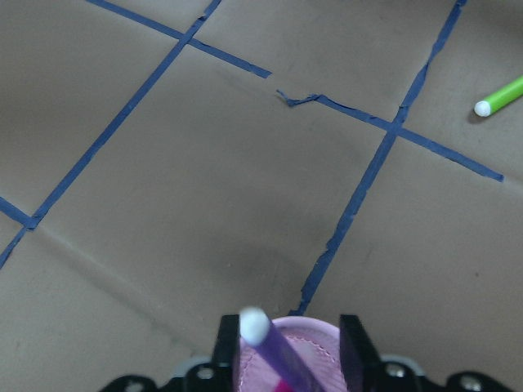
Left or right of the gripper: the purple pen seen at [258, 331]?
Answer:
Left.
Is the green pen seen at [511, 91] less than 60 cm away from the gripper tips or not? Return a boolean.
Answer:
True
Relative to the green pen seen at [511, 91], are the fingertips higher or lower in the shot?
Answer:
Lower.
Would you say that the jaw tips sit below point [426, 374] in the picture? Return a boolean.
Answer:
False.
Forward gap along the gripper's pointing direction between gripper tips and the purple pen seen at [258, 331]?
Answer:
~2.2 cm.
